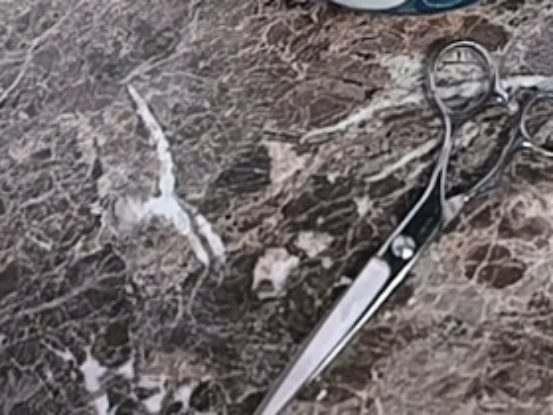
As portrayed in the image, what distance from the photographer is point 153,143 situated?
22.7 cm

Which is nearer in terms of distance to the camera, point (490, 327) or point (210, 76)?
point (490, 327)

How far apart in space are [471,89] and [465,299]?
0.238ft

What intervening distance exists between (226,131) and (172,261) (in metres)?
0.05

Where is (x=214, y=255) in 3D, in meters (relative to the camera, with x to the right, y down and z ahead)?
(-0.020, 0.015, 0.215)

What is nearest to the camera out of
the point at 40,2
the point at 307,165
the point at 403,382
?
the point at 403,382

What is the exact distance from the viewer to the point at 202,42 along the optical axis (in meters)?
0.24

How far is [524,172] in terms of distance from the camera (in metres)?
0.21

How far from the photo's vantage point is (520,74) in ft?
0.74

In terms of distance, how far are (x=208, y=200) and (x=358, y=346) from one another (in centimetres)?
6.7

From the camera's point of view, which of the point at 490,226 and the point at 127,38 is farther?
the point at 127,38

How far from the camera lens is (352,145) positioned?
22.2cm

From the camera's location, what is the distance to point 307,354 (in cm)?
20.3

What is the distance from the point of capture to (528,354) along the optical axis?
0.651 feet

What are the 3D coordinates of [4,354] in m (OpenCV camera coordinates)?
(-0.092, 0.046, 0.211)

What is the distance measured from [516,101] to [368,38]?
56 mm

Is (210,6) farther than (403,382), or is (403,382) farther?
(210,6)

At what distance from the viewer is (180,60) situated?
0.23 meters

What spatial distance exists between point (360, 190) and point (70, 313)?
0.10m

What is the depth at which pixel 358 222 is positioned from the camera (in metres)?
0.21

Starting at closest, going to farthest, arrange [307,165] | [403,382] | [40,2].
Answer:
[403,382]
[307,165]
[40,2]

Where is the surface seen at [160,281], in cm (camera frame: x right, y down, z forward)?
(-3.7, 2.3, 21.4)
